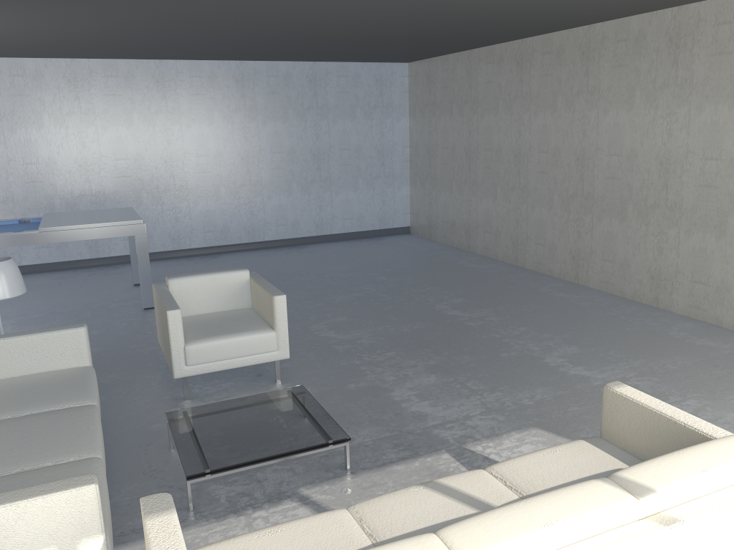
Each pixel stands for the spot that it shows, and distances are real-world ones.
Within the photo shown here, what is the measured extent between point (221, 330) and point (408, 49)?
475 cm

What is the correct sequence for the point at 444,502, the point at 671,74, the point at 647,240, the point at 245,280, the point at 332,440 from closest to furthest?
1. the point at 444,502
2. the point at 332,440
3. the point at 245,280
4. the point at 671,74
5. the point at 647,240

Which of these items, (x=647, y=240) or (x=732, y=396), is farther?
(x=647, y=240)

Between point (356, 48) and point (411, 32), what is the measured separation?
1288 millimetres

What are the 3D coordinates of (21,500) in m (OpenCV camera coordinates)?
(-1.07, 0.70, 1.97)

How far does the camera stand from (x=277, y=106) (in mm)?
8537

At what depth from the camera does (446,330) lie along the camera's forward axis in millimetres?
5170

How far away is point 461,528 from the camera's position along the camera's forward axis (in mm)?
1598

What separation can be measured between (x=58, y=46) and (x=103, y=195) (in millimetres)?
1979

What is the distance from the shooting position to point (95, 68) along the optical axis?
756 cm

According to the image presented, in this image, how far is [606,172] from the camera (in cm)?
599

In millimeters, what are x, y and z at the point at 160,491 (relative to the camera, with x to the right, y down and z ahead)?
(-967, 1018, 2983)

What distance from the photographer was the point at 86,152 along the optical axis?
769 centimetres

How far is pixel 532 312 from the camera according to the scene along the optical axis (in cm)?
558

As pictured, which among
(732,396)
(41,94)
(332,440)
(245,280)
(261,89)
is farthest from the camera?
(261,89)

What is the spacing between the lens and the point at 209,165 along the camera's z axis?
8.32m

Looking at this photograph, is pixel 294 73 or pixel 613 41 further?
pixel 294 73

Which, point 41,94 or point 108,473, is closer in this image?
point 108,473

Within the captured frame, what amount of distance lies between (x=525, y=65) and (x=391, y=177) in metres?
3.04

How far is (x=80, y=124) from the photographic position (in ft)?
25.0

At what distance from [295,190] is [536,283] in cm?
380

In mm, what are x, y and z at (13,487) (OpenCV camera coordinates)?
(-1307, 785, 2349)

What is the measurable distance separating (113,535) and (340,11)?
3899 mm
